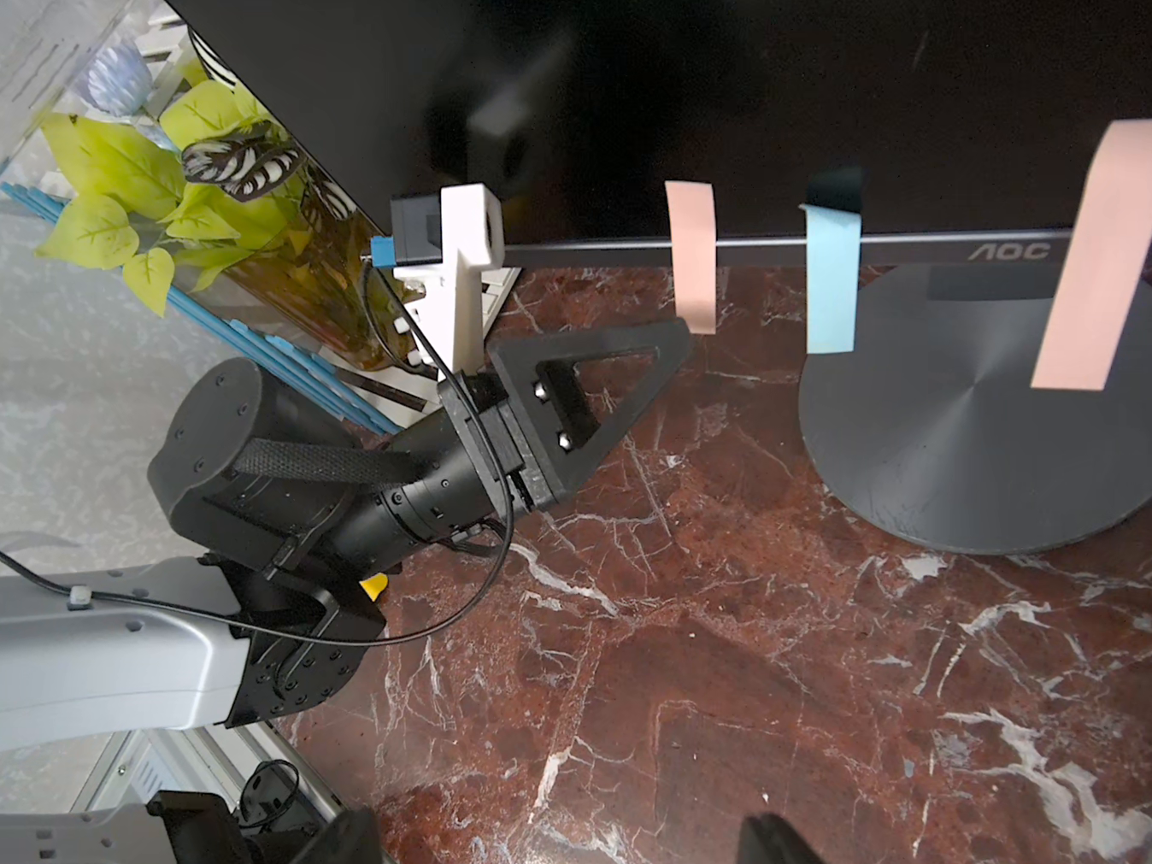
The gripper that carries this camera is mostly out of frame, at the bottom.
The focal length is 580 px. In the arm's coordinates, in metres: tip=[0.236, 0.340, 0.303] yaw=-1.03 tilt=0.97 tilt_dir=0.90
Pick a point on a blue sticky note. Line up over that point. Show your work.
Blue sticky note: at (831, 226)
Going straight down, the gripper lands at: (787, 800)
Offset right in the picture ≈ 0.068 m
Offset up in the picture ≈ 0.193 m
Picture right, in the arm's axes = (cos(yaw), sin(yaw)) = (cos(-1.03), sin(-1.03)) = (0.515, -0.857)
Picture up, in the arm's axes = (-sin(yaw), cos(yaw)) = (0.857, 0.515)
Move = offset right · picture right + offset up · picture up = 0.068 · (0.515, -0.857) + 0.193 · (0.857, 0.515) = (0.200, 0.041) m
Target = tip + move = (0.236, 0.340) + (0.200, 0.041) = (0.436, 0.381) m
Length of the move = √(0.200² + 0.041²) = 0.204 m
Lined up before moving (within 0.02 m)? 0.204 ≥ 0.02, so no
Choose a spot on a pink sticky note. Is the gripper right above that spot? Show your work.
Pink sticky note: at (1139, 148)
Going straight down, the gripper lands at: (787, 800)
Offset right in the picture ≈ 0.144 m
Offset up in the picture ≈ 0.163 m
Picture right, in the arm's axes = (cos(yaw), sin(yaw)) = (cos(-1.03), sin(-1.03)) = (0.515, -0.857)
Picture up, in the arm's axes = (-sin(yaw), cos(yaw)) = (0.857, 0.515)
Move = offset right · picture right + offset up · picture up = 0.144 · (0.515, -0.857) + 0.163 · (0.857, 0.515) = (0.214, -0.039) m
Target = tip + move = (0.236, 0.340) + (0.214, -0.039) = (0.450, 0.301) m
Length of the move = √(0.214² + (-0.039)²) = 0.218 m
Lined up (within 0.02 m)? 0.218 ≥ 0.02, so no
